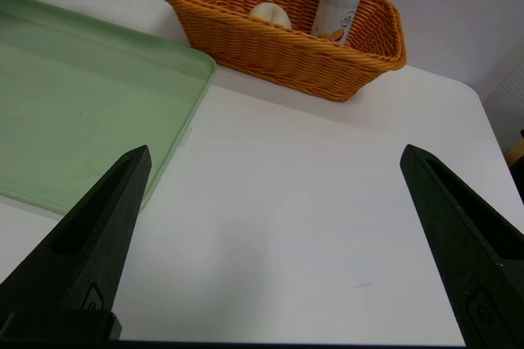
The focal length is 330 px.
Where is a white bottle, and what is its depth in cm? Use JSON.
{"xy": [327, 15], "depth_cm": 42.3}
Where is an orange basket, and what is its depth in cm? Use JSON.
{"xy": [325, 68], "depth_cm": 38.9}
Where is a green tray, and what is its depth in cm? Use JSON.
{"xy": [56, 88], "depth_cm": 35.0}
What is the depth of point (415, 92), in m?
0.499
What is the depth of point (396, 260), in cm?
30.2
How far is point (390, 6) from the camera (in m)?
0.460
